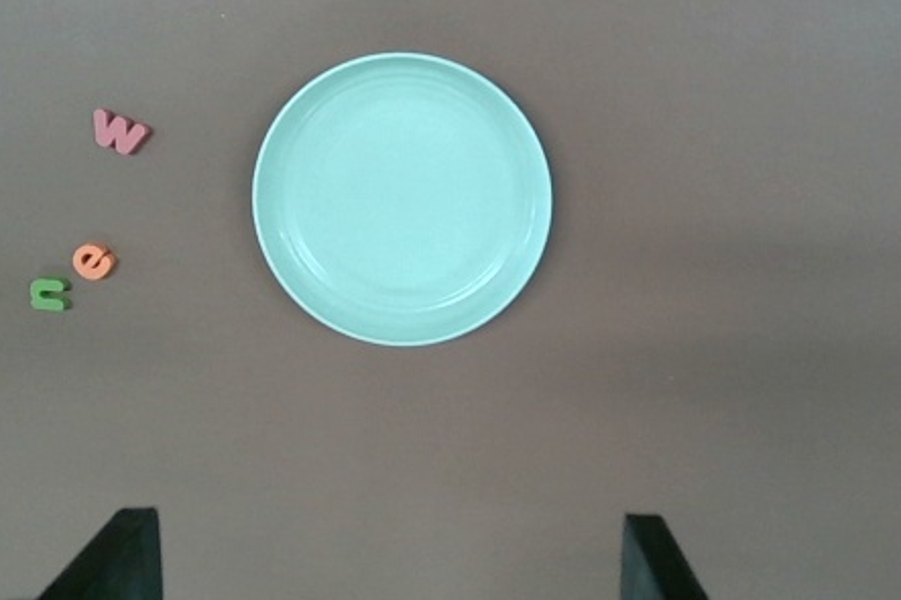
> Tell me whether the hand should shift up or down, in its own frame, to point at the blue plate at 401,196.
up
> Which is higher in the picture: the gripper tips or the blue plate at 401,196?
the blue plate at 401,196
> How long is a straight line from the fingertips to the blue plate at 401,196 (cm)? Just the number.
39.0
